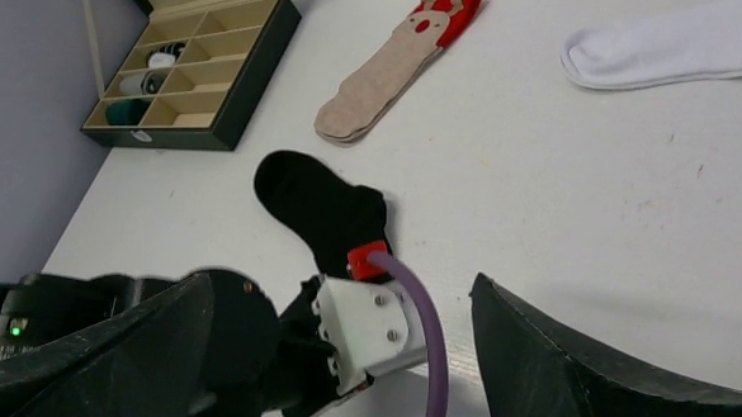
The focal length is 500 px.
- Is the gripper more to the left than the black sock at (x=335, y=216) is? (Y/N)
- N.
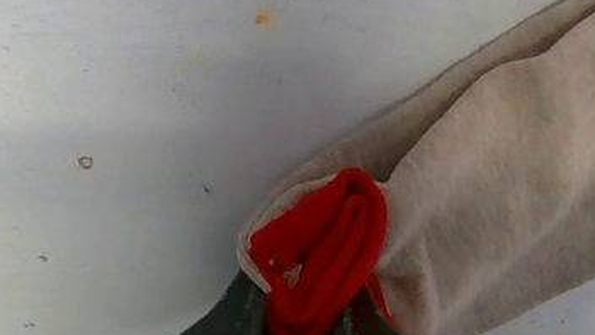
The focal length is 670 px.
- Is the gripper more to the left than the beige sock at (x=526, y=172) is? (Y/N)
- Y.
